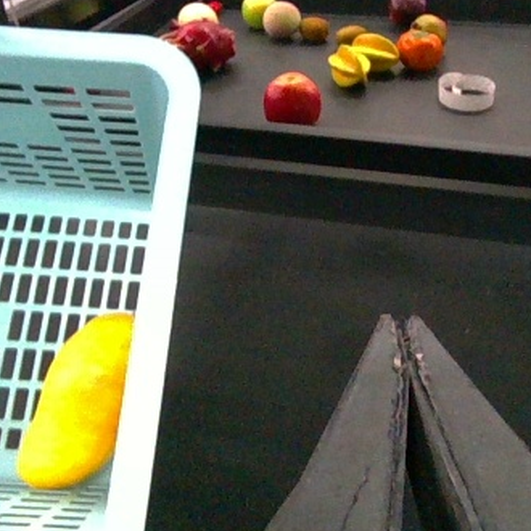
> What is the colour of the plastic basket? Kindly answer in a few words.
Pale blue-green.
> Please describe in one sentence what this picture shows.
The picture shows a dark work surface with a yellow fruit in a pale plastic basket on the left, assorted fruits and a roll of tape on a raised ledge behind, and the fingers of a gripper in the foreground.
> Teleop question: on the wrist feed, do I drive up or down to aim at the point at (76,403)?
Down.
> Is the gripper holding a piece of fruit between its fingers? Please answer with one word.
No
> Could you tell me how far to the left or right the point at (76,403) is from the fingers (inches)?
7.1 in to the left.
> How far does the hand need to go straight ahead to be even with the point at (76,403) (inches)?
8.7 in.
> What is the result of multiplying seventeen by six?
Seventeen multiplied by six equals 102.
